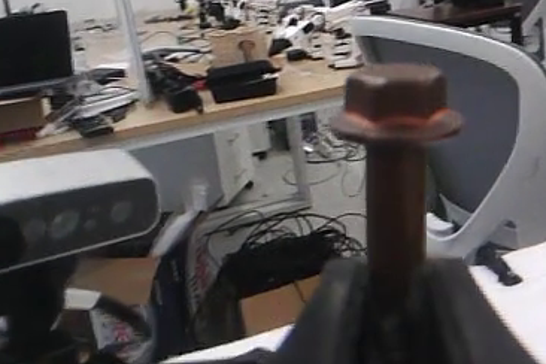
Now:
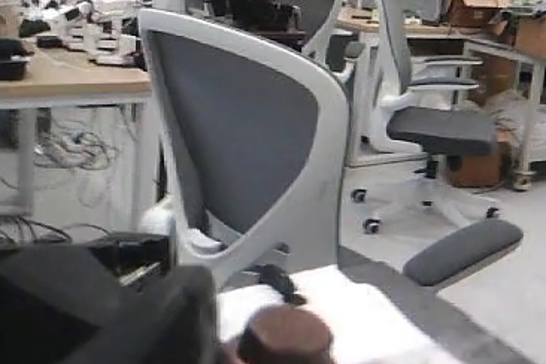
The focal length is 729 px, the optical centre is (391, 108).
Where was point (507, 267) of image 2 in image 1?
out of view
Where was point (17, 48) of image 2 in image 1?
[265, 67]
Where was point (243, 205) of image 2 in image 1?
[470, 186]
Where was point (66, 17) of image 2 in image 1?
[304, 31]
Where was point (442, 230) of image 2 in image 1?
out of view
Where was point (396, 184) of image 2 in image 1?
out of view
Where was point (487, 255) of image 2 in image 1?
out of view
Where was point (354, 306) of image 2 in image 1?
out of view
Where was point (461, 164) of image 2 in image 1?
out of view
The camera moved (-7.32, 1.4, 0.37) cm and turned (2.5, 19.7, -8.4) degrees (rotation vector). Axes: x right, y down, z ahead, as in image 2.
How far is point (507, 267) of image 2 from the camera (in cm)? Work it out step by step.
In image 1: out of view, so can't triangulate
Depth ≈ 267.7 cm
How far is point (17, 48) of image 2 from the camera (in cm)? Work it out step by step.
In image 1: (265, 67)
Lens distortion: small
With the camera's turn undone = (265, 67) rotated by (-2.5, -19.7, 8.4) degrees = (-14, 55)
Shift in x = -14 - 17 = -31 px
Pixels from centre = -14 - 391 = -405 px
Depth = (focal length · move right - pixels from centre · move ahead) / shift = (729 · (-7.32) - (-405) · 0.37) / (-31) = (-5336.28 - (-149.85)) / (-31) = -5186.43 / (-31) = 167.3 cm
